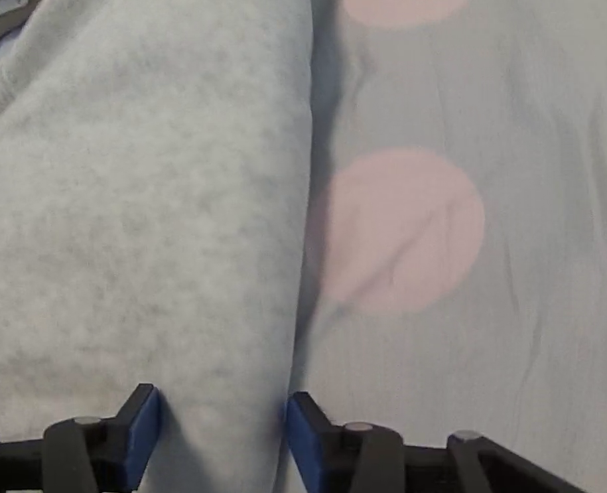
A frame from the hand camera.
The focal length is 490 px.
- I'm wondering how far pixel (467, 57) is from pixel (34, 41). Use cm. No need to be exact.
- It comes to 22 cm.
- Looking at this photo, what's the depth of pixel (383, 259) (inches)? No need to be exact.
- I'd say 7 in.
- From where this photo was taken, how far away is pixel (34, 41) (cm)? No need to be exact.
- 22 cm from the camera.
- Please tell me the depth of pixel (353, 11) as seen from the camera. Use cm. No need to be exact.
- Around 25 cm.
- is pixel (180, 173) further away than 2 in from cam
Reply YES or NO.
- YES
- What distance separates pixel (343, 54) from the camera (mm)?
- Somewhere near 233 mm.
